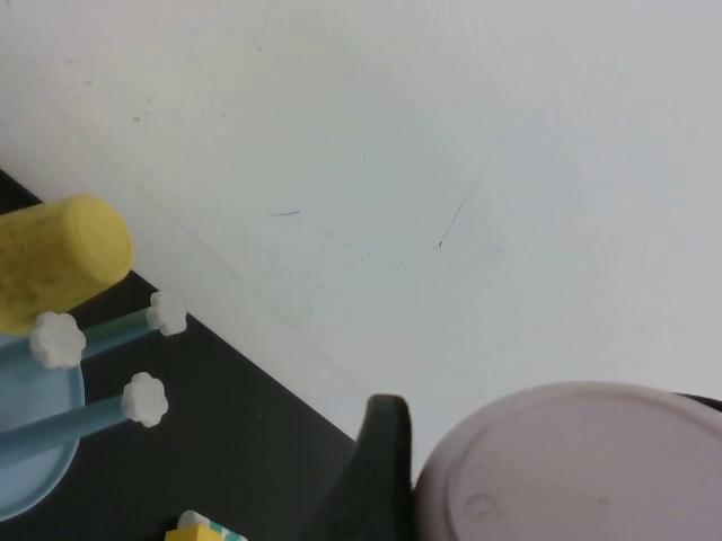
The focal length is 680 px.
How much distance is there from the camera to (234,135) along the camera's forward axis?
534mm

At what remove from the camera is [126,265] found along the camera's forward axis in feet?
1.433

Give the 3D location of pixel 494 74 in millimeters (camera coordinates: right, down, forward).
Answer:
(94, -146, 495)

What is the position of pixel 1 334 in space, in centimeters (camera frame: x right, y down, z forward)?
(-22.7, 3.6, 43.4)

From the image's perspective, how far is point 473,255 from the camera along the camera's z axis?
63.9cm

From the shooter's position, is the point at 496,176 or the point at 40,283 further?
the point at 496,176

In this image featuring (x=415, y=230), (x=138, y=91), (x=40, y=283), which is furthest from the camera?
(x=415, y=230)

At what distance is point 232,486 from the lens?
0.684 m

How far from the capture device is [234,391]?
2.415 ft

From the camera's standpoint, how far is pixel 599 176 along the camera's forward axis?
56.7cm

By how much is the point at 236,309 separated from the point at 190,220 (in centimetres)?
12.7

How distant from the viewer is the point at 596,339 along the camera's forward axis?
0.746 m

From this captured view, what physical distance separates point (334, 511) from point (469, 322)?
25.60 inches

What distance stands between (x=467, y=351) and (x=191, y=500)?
326 mm

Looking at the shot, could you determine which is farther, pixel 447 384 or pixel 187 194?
pixel 447 384

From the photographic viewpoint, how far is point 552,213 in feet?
1.965

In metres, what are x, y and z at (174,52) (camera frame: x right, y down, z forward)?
(-0.131, -0.156, 0.479)

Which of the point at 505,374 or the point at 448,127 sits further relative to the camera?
the point at 505,374

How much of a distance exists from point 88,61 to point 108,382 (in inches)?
10.32

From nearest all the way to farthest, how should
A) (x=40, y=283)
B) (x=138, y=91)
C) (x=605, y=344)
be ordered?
(x=40, y=283) → (x=138, y=91) → (x=605, y=344)

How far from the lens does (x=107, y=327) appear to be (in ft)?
1.524

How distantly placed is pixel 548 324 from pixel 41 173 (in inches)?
19.77

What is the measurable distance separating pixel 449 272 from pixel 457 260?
0.017 metres
